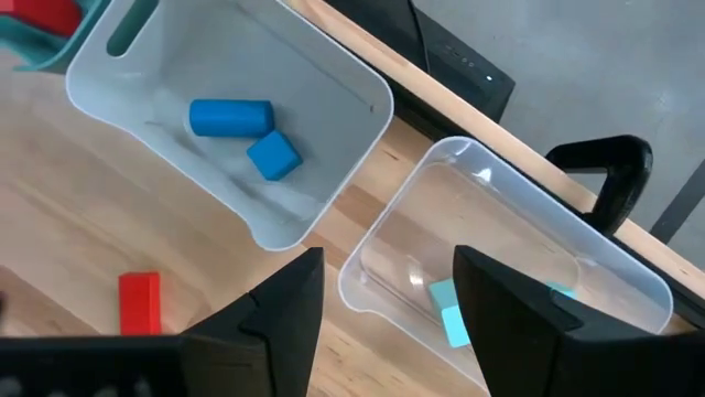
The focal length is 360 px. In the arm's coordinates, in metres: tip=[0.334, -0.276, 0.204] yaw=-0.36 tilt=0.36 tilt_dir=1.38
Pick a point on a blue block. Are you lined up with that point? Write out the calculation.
Blue block: pixel (275, 158)
Where the gripper would land: (386, 219)
Offset right in the image ≈ -0.090 m
Offset up in the image ≈ 0.051 m
Image right, in the arm's axes = (cos(yaw), sin(yaw)) = (cos(-0.36), sin(-0.36)) = (0.936, -0.352)
Image up, in the arm's axes = (-sin(yaw), cos(yaw)) = (0.352, 0.936)
Move = offset right × image right + offset up × image up = -0.090 × (0.936, -0.352) + 0.051 × (0.352, 0.936) = (-0.066, 0.079) m
Target = tip + move = (0.334, -0.276) + (-0.066, 0.079) = (0.268, -0.197) m
Length of the move = √((-0.066)² + 0.079²) = 0.103 m
Lined up (within 0.02 m)? 0.103 ≥ 0.02, so no
